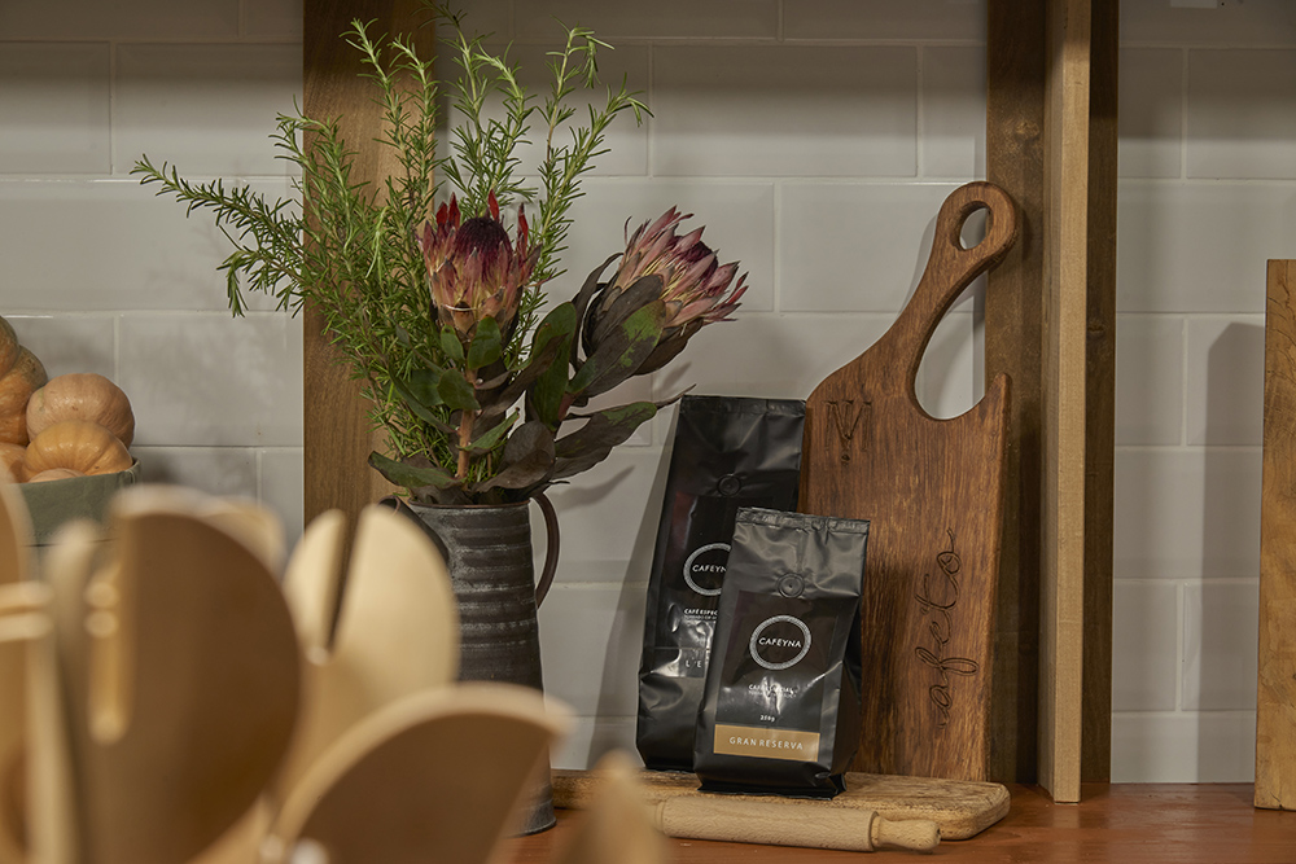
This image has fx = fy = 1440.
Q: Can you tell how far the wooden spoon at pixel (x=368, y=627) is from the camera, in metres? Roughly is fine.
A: 0.46
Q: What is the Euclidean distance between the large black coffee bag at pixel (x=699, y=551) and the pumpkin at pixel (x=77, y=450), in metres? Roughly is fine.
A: 0.42
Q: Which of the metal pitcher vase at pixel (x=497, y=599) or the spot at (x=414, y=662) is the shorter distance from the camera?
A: spot at (x=414, y=662)
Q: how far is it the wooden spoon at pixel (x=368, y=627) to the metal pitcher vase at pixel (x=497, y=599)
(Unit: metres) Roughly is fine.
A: 0.42
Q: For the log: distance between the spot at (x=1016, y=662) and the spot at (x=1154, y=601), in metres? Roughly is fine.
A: 0.12
